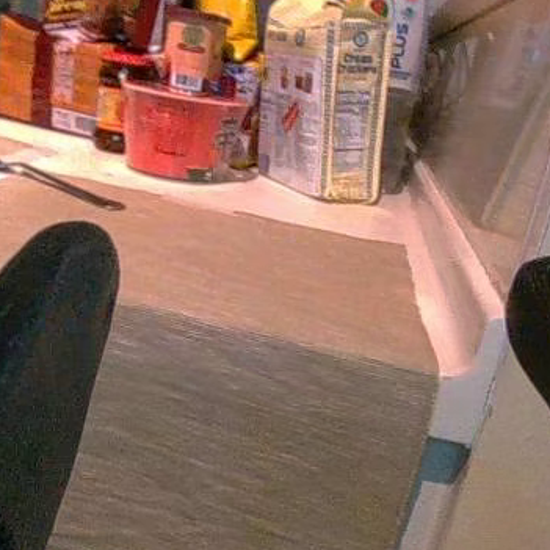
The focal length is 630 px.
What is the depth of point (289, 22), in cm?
64.5
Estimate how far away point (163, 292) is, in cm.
32.8
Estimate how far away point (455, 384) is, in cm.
29.1
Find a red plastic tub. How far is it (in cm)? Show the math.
Location: (182, 133)
Opposite edges: (125, 123), (232, 144)
Apparent size = √((232 - 125)² + (144 - 123)²) = 109 px
Actual size ≈ 10.4 cm
Depth = focal length · actual size / apparent size = 630 · 10.4 / 109 = 60.1 cm
